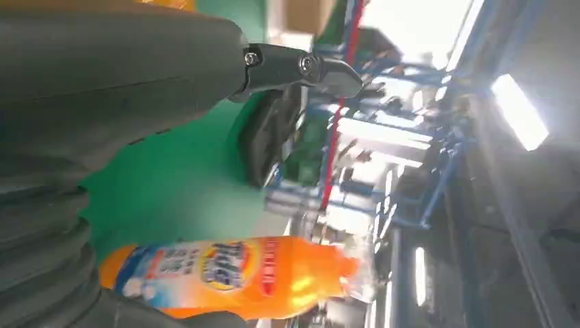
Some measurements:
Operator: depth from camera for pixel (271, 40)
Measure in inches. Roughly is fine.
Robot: 30 in or so.
